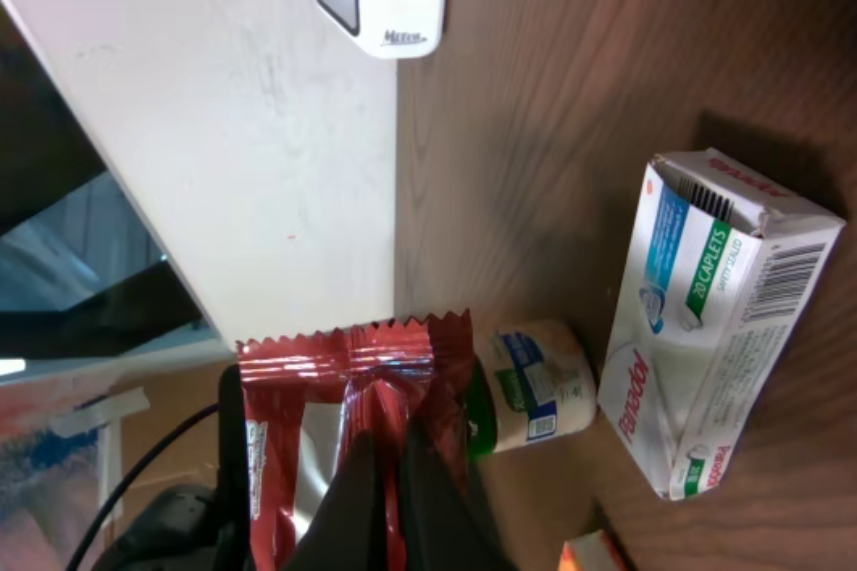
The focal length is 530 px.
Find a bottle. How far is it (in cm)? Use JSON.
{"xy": [531, 391], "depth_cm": 27.4}
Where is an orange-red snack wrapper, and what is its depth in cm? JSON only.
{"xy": [312, 392], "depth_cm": 10.7}
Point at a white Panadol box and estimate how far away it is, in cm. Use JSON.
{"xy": [731, 241], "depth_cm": 13.8}
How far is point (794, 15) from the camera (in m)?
0.136
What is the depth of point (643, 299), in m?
0.182
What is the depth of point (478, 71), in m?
0.359
